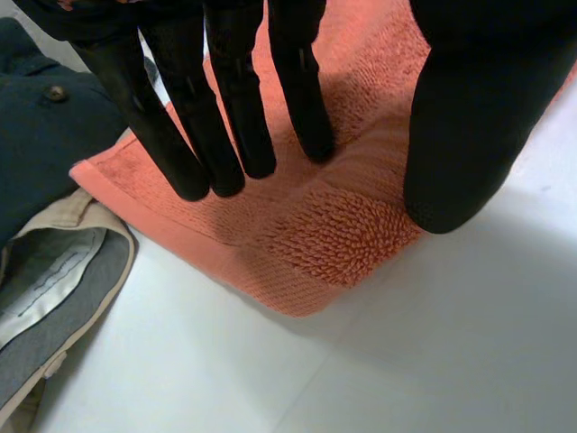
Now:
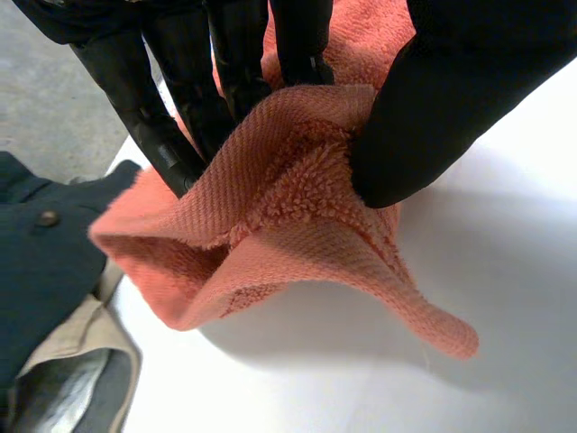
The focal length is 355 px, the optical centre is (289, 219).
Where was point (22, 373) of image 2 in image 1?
[17, 235]
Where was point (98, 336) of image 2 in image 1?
[97, 217]
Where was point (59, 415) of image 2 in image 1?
[49, 286]
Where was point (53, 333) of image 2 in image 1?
[51, 205]
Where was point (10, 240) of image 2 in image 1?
[14, 106]
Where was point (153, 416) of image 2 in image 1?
[146, 298]
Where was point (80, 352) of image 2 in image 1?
[79, 227]
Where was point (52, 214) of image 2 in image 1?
[62, 90]
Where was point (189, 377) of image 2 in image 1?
[188, 266]
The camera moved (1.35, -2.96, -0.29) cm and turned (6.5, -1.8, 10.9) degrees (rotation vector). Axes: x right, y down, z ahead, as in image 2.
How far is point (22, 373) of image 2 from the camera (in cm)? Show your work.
Match in image 1: (17, 235)
Lens distortion: small
With the camera's turn undone = (17, 235) rotated by (-6.5, 1.8, -10.9) degrees = (41, 325)
Shift in y = 325 - 373 = -48 px
Pixels from centre = 325 - 219 = 106 px
Depth = (focal length * move down - pixels from centre * move ahead) / shift = (355 * (-2.96) - 106 * (-0.29)) / (-48) = (-1050.8 - (-30.74)) / (-48) = -1020.06 / (-48) = 21.3 cm
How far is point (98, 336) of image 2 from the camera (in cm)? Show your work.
Match in image 1: (97, 217)
Lens distortion: small
With the camera's turn undone = (97, 217) rotated by (-6.5, 1.8, -10.9) degrees = (116, 292)
Shift in y = 292 - 336 = -44 px
Pixels from centre = 292 - 219 = 73 px
Depth = (focal length * move down - pixels from centre * move ahead) / shift = (355 * (-2.96) - 73 * (-0.29)) / (-44) = (-1050.8 - (-21.17)) / (-44) = -1029.63 / (-44) = 23.4 cm
